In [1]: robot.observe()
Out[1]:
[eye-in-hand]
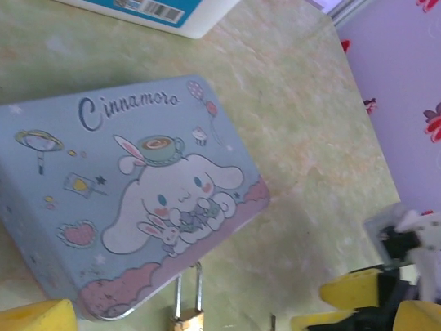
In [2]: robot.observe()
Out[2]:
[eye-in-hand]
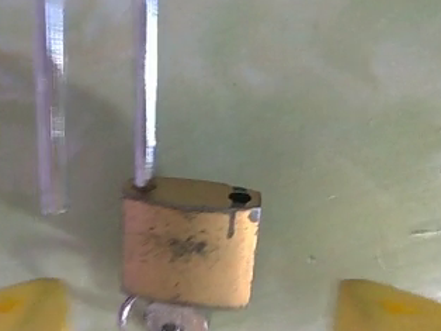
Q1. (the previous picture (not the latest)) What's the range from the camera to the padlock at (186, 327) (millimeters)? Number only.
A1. 251

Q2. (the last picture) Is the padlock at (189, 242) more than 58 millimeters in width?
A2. Nope.

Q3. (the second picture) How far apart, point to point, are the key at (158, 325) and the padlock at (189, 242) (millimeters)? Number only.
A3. 30

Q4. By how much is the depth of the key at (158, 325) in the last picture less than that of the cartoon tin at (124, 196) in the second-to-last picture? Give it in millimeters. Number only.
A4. 61

